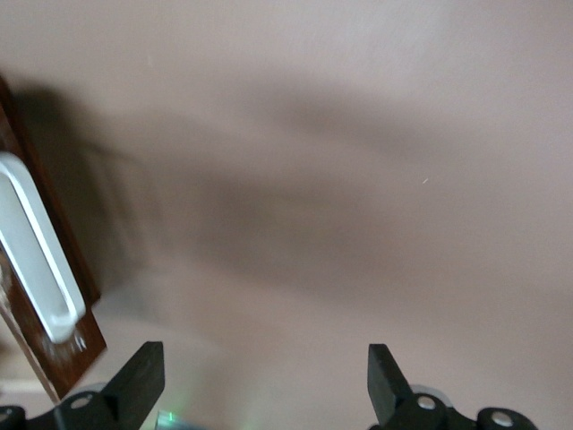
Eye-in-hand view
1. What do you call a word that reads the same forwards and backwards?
A palindrome
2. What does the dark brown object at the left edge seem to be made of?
Wood
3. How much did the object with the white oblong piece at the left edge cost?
Can't tell from the photo
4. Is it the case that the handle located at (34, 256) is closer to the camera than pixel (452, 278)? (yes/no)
Yes
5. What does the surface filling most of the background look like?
Plain and pale, with soft shadows
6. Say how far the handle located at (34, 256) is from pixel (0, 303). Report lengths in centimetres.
About 4.9 centimetres
